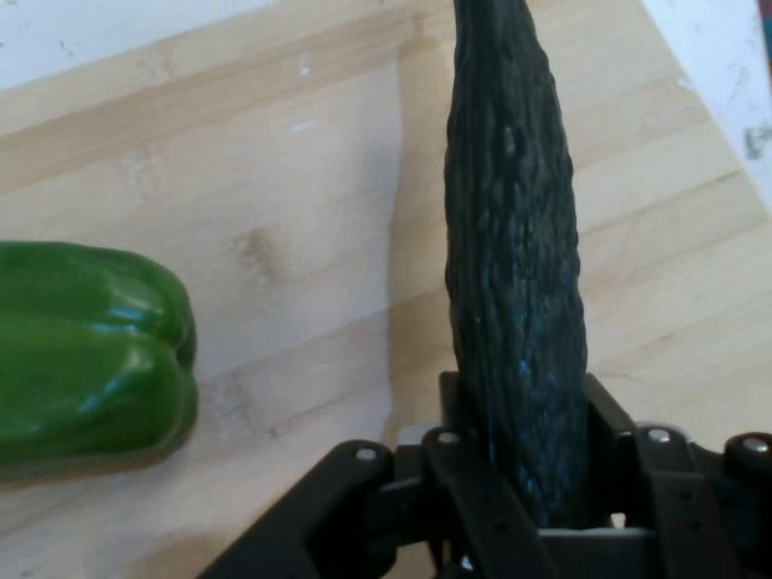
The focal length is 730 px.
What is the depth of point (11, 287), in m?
0.20
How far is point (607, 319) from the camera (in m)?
0.27
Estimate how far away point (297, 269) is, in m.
0.27
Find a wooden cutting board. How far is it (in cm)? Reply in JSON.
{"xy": [258, 151], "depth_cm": 28.7}
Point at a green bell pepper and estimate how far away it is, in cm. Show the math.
Location: (98, 331)
Edge pixels: (98, 249), (98, 462)
Apparent size = 462 - 249 = 213 px
Physical size ≈ 6.1 cm
Depth = focal length * physical size / apparent size = 730 * 6.1 / 213 = 20.9 cm
